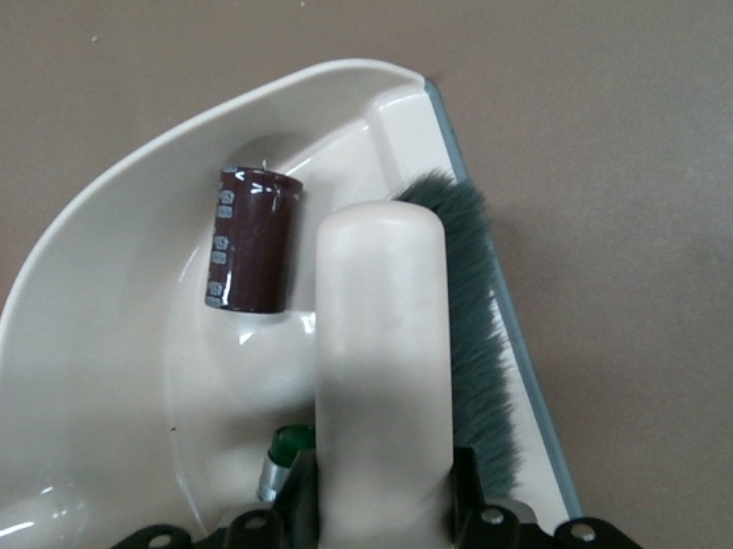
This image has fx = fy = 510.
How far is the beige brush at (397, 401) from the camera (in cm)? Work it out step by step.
Real size ≈ 3.8 cm
Opposite edges: (315, 401), (451, 401)
Size in pixels = 451 - 315 = 136 px
Distance from the camera = focal length · real size / size in pixels = 510 · 3.8 / 136 = 14.2 cm
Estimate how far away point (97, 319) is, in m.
0.202
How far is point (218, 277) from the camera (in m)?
0.180
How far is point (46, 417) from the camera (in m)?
0.189
